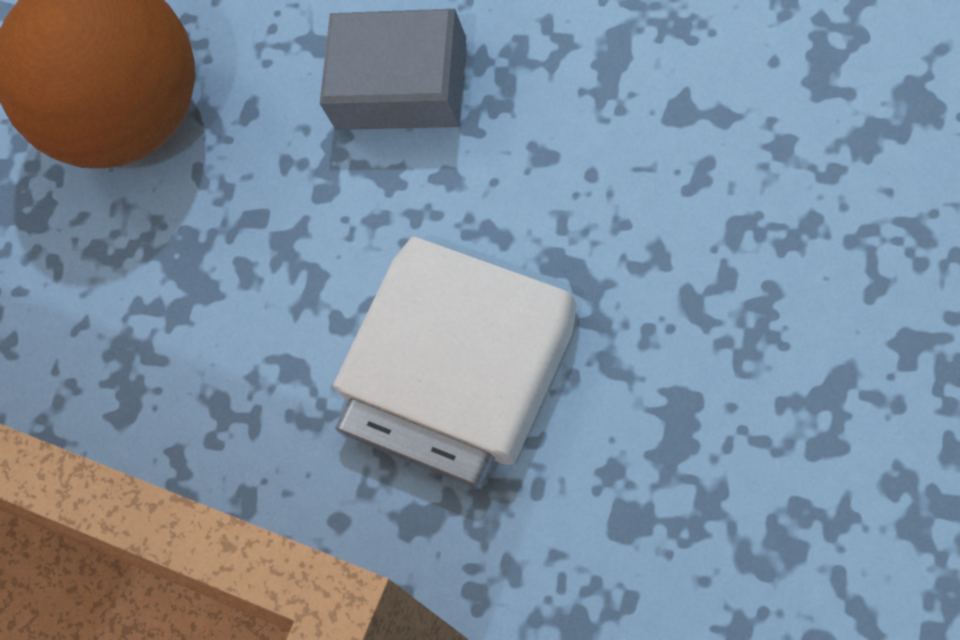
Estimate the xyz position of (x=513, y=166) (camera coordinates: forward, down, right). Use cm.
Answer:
(34.2, -3.3, 0.7)

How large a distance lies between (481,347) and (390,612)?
0.084 metres

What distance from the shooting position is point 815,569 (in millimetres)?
301

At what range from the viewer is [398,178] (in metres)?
0.346

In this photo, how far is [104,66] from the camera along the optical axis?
32.4cm

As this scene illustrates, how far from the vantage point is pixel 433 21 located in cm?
34.0

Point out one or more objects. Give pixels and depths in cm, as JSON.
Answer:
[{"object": "block", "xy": [393, 69], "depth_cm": 33.8}]

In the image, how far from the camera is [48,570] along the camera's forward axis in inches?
12.88

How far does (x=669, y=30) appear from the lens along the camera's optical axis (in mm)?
346

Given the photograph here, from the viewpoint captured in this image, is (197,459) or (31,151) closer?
(197,459)

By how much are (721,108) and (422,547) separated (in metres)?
0.112

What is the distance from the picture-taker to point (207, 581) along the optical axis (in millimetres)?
244

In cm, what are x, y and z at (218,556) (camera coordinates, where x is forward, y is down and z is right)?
(24.5, 3.7, -4.1)

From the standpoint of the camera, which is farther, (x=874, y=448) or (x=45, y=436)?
(x=45, y=436)

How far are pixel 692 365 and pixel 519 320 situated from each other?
36 mm

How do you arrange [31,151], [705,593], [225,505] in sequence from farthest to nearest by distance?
[31,151], [225,505], [705,593]

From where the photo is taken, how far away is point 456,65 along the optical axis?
0.343 m

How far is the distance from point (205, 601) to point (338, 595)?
88 mm
